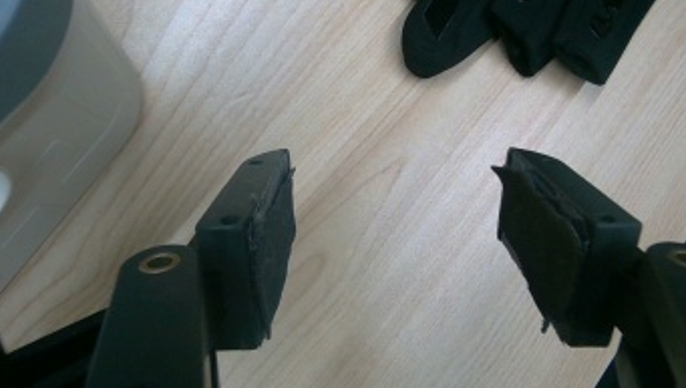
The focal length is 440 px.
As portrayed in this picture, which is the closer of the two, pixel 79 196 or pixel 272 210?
pixel 272 210

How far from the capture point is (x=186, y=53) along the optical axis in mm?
171

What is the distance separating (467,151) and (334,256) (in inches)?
2.76

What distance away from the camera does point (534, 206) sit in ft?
0.294

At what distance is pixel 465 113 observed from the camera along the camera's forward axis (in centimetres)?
18.2

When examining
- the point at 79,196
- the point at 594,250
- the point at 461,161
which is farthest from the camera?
the point at 461,161

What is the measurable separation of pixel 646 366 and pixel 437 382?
0.117 m

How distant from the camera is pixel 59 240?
0.161 metres

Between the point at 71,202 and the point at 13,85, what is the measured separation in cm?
7.9

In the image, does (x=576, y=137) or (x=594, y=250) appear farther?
(x=576, y=137)

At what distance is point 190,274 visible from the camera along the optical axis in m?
0.072

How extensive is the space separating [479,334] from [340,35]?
0.135 metres

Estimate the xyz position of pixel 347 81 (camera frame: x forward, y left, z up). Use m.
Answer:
(0.177, -0.002, 0.046)

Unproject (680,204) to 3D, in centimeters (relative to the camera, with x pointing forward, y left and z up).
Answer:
(19.0, -15.6, -0.5)

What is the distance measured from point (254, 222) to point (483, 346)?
0.132 m

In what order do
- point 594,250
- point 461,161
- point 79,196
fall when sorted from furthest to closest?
point 461,161 → point 79,196 → point 594,250

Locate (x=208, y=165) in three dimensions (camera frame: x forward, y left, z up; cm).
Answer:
(16.9, 5.1, 1.1)

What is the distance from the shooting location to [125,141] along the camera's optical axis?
0.545ft

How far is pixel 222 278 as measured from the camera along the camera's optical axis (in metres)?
0.079

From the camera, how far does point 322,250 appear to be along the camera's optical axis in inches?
6.73

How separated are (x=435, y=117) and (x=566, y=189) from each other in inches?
3.98

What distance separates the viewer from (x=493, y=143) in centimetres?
18.2
